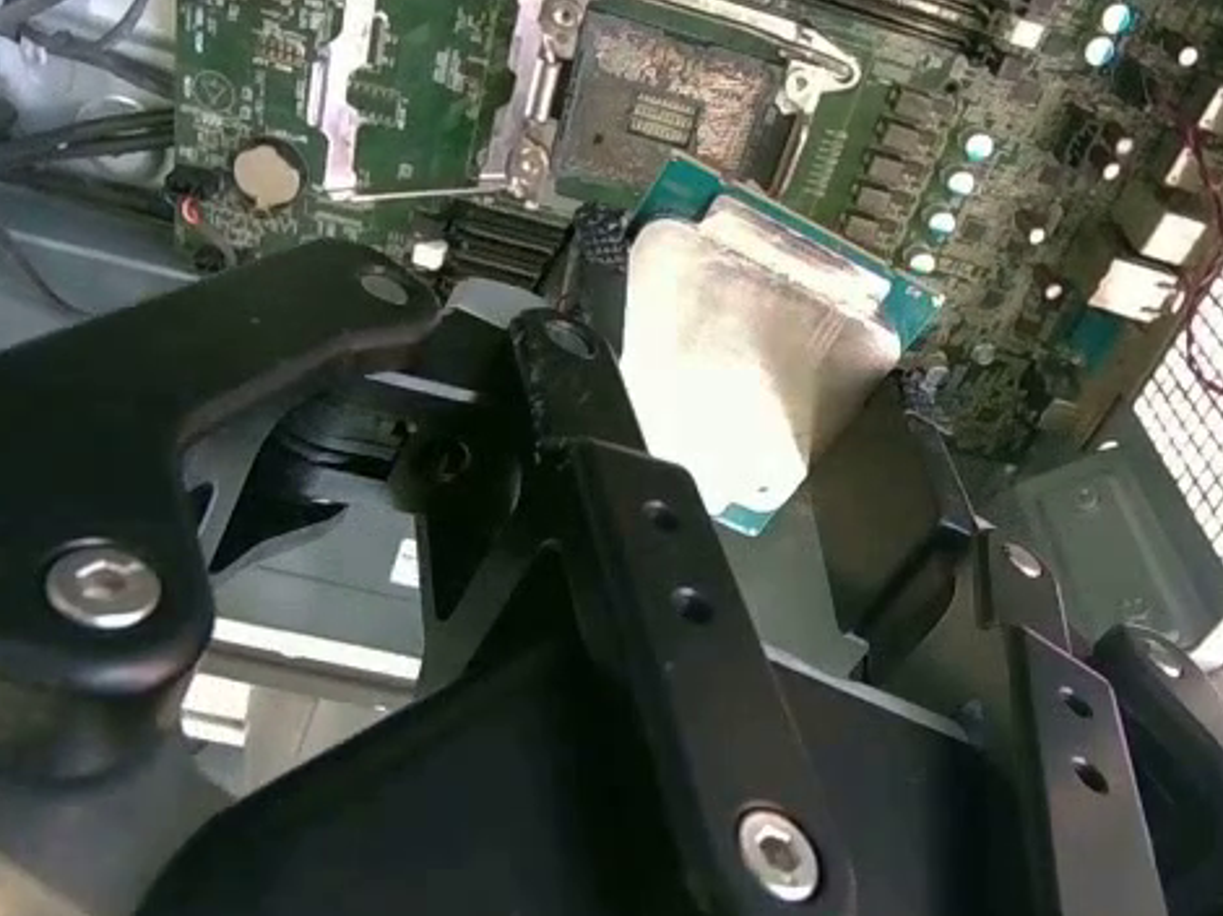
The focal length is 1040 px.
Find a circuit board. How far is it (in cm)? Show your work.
Position in the image: (984, 22)
Endpoints: (180, 123), (1177, 123)
Span in the image = 1177 - 180 = 997 px
Real span ~ 29.9 cm
Depth = focal length * real span / span in the image = 1040 * 29.9 / 997 = 31.2 cm
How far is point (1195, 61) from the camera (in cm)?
29.2
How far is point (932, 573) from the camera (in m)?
0.120
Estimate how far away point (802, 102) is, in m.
0.300
